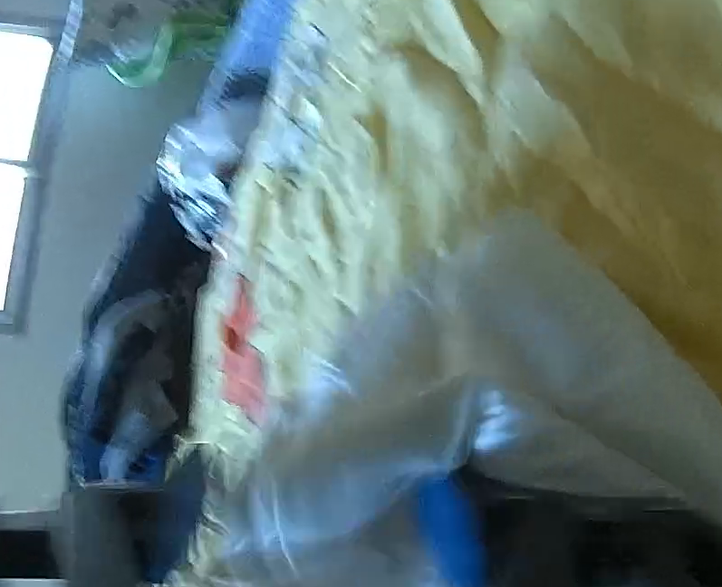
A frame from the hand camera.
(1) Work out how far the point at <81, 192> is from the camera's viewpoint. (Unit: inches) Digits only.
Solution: 82.3
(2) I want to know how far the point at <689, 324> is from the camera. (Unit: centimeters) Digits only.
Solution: 12.9
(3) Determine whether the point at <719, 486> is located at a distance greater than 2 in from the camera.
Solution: Yes
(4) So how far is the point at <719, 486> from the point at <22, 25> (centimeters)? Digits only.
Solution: 256.2
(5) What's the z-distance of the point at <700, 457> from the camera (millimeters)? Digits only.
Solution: 91
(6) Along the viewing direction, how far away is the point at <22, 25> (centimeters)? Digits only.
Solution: 208.0
